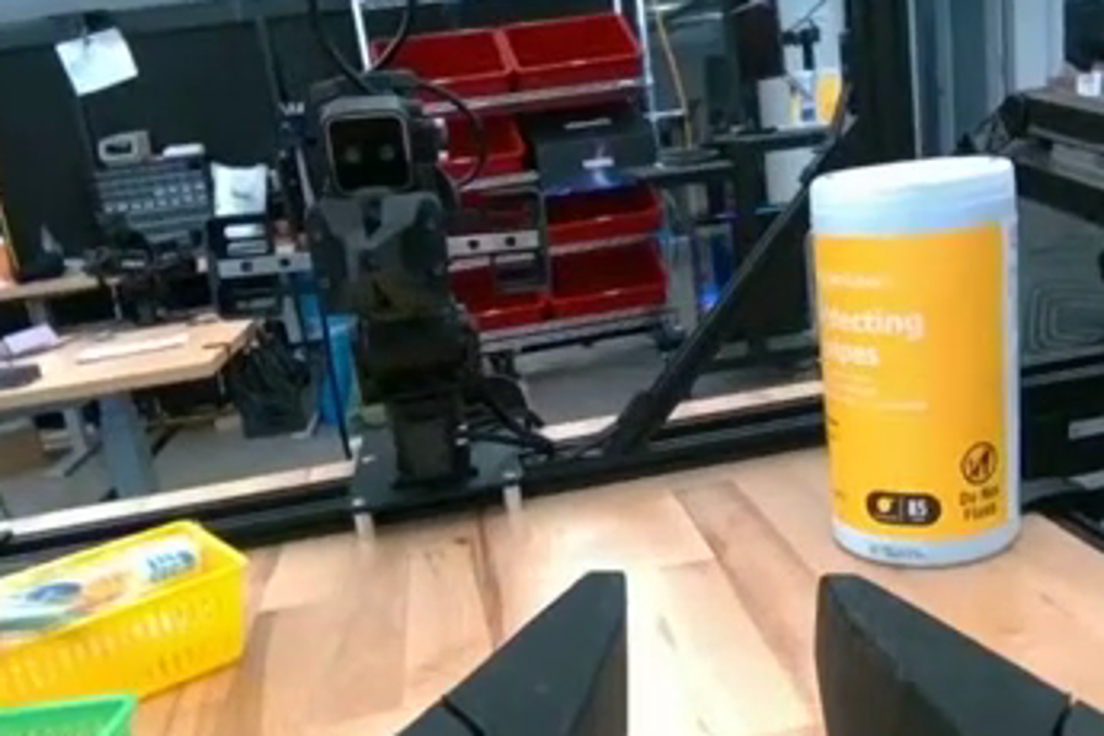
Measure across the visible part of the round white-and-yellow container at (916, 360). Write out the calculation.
True size ~ 10.3 cm
Edge pixels: (819, 364), (1018, 359)
Size in the image = sqrt((1018 - 819)**2 + (364 - 359)**2) = 199 px
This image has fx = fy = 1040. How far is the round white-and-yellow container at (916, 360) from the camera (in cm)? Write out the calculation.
Distance = focal length * true size / size in the image = 1040 * 10.3 / 199 = 53.8 cm
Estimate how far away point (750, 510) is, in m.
0.687
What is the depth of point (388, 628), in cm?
58.6
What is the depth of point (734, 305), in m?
0.766
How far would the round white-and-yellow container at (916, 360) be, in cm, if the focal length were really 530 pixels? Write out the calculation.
Distance = focal length * true size / size in the image = 530 * 10.3 / 199 = 27.4 cm
